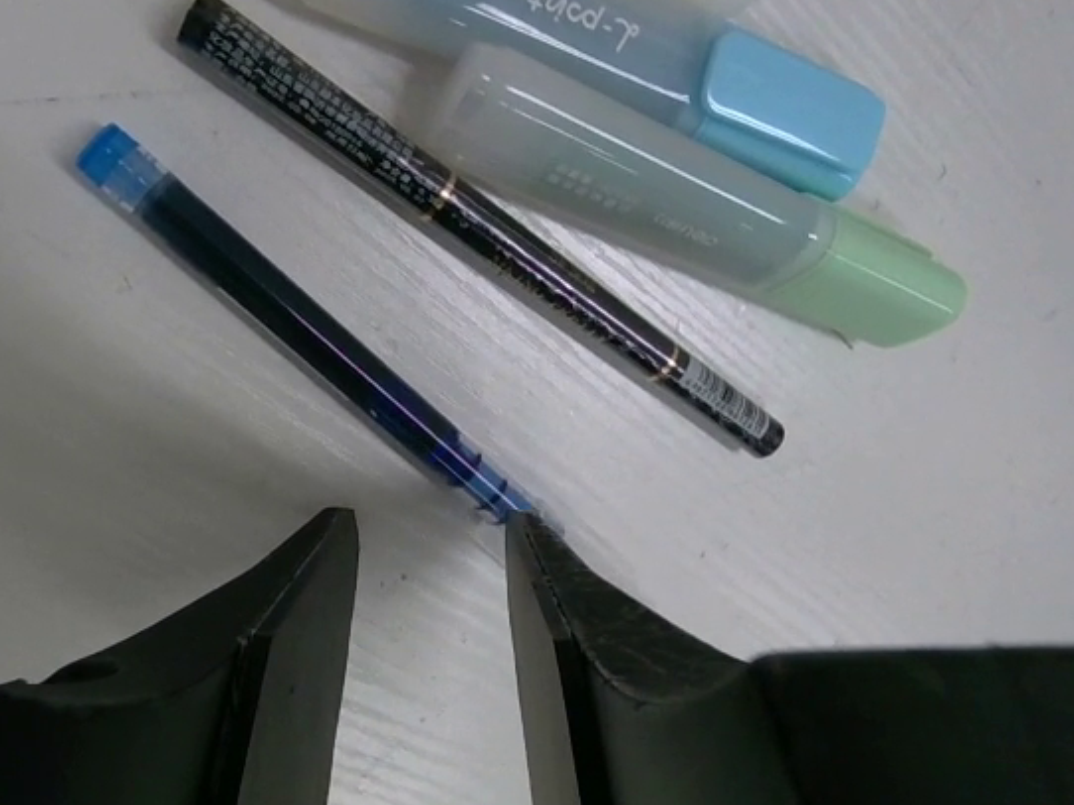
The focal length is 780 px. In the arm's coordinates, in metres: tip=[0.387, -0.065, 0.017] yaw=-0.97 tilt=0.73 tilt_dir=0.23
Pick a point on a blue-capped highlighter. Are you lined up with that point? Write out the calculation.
Blue-capped highlighter: at (643, 44)
Where the gripper would land if it went straight down: (419, 516)
Gap right in the image ≈ 0.037 m
Gap up in the image ≈ 0.086 m
Image right, in the arm's axes = (cos(yaw), sin(yaw)) = (cos(-0.97), sin(-0.97)) = (0.565, -0.825)
Image up, in the arm's axes = (-sin(yaw), cos(yaw)) = (0.825, 0.565)
Move = gap right · image right + gap up · image up = 0.037 · (0.565, -0.825) + 0.086 · (0.825, 0.565) = (0.092, 0.018) m
Goal = tip + move = (0.387, -0.065) + (0.092, 0.018) = (0.479, -0.047) m
Length of the move = √(0.092² + 0.018²) = 0.094 m
Lined up (within 0.02 m)? 0.094 ≥ 0.02, so no
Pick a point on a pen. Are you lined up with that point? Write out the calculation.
Pen: at (115, 161)
Where the gripper would land if it went straight down: (419, 516)
Gap right in the image ≈ -0.050 m
Gap up in the image ≈ 0.066 m
Image right, in the arm's axes = (cos(yaw), sin(yaw)) = (cos(-0.97), sin(-0.97)) = (0.565, -0.825)
Image up, in the arm's axes = (-sin(yaw), cos(yaw)) = (0.825, 0.565)
Move = gap right · image right + gap up · image up = -0.050 · (0.565, -0.825) + 0.066 · (0.825, 0.565) = (0.026, 0.079) m
Goal = tip + move = (0.387, -0.065) + (0.026, 0.079) = (0.413, 0.014) m
Length of the move = √(0.026² + 0.079²) = 0.083 m
Lined up (within 0.02 m)? 0.083 ≥ 0.02, so no
